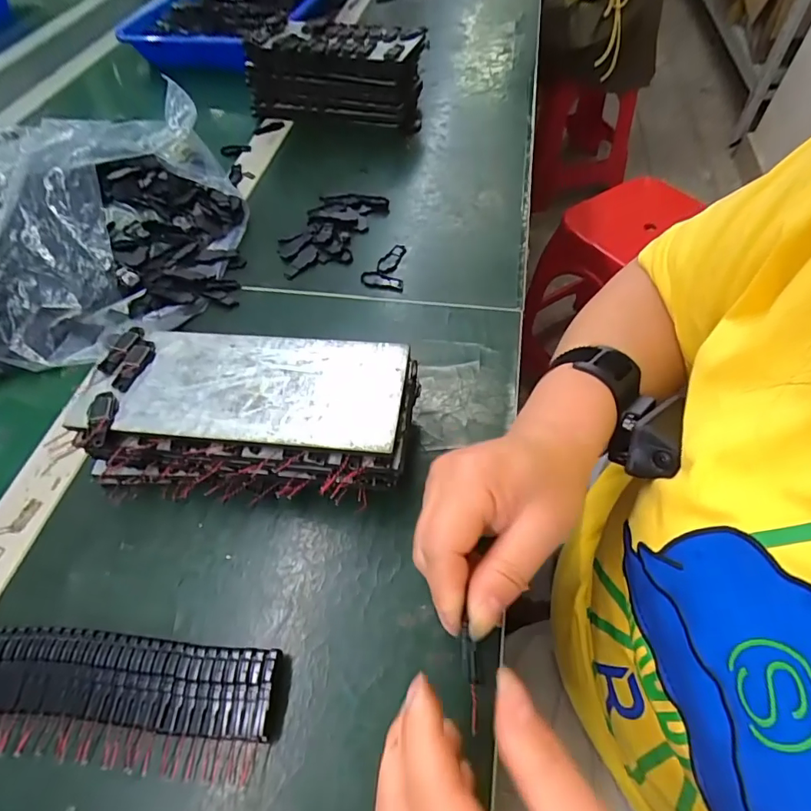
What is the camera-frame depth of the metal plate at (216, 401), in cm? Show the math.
Edge pixels: (90, 380), (400, 403)
Real size across the view ≈ 19.1 cm
Size in the image = √((400 - 90)² + (403 - 380)²) = 311 px
Focal length ≈ 480 px
Distance = focal length × real size / size in the image = 480 × 19.1 / 311 = 29.5 cm
